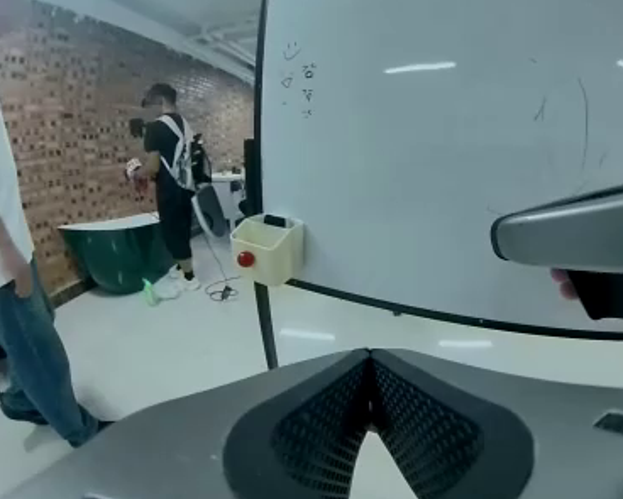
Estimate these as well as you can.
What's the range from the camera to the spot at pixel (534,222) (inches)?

3.6 inches.

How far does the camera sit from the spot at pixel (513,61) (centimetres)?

24.4 centimetres.

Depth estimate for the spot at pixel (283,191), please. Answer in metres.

0.541 metres.

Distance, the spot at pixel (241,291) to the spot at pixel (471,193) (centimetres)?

211.3 centimetres.

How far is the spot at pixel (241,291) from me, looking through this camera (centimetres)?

222.8 centimetres.

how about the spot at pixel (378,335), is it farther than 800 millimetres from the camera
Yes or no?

Yes.

